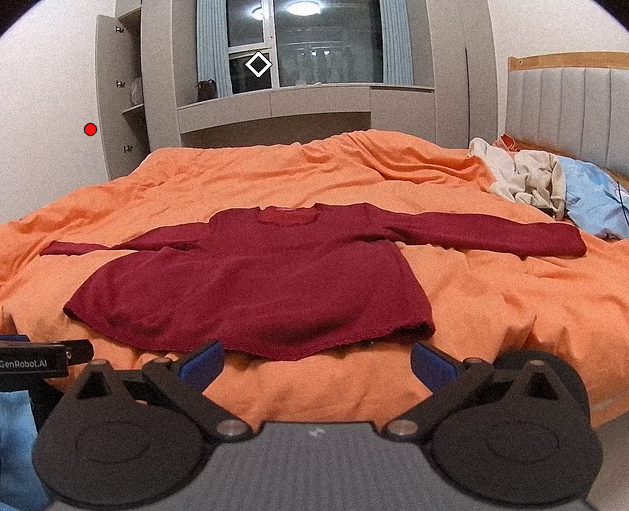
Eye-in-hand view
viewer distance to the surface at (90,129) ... 144.3 centimetres
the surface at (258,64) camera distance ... 216.1 centimetres
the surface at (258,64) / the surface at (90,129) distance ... 159.2 centimetres
